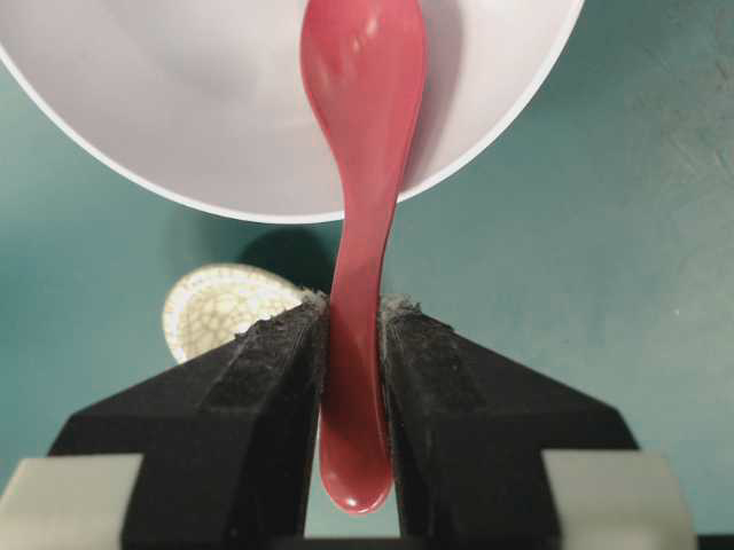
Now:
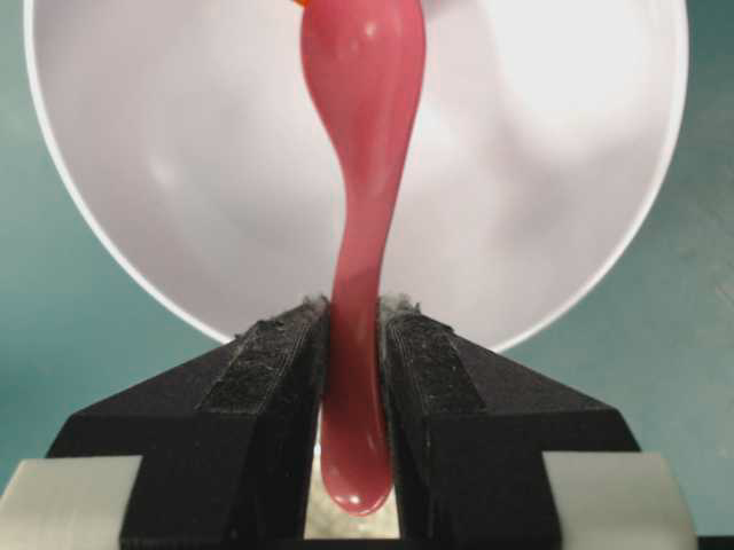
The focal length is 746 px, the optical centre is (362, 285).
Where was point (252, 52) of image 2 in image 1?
out of view
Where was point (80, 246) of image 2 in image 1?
[26, 133]
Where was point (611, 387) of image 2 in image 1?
[567, 252]
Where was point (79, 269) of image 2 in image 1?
[27, 158]
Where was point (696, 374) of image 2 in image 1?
[650, 232]
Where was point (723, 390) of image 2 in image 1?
[677, 248]
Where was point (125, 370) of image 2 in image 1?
[82, 264]
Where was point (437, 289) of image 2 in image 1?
hidden
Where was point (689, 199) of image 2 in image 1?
[635, 44]
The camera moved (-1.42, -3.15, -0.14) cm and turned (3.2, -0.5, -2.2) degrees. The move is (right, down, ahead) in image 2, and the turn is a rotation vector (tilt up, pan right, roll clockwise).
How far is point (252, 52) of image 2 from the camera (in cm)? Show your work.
Same point in image 1: out of view, so can't triangulate
Depth by eye ≈ 22.2 cm
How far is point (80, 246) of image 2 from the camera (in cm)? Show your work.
Same point in image 1: (26, 133)
Lens distortion: small
With the camera's turn undone = (26, 133) rotated by (-3.2, 0.5, 2.2) degrees = (42, 164)
Shift in y = 164 - 246 = -82 px
Pixels from centre = 164 - 285 = -121 px
Depth = (focal length × move down - pixels from centre × move ahead) / shift = (746 × (-3.15) - (-121) × (-0.14)) / (-82) = (-2349.9 - 16.94) / (-82) = -2366.84 / (-82) = 28.9 cm
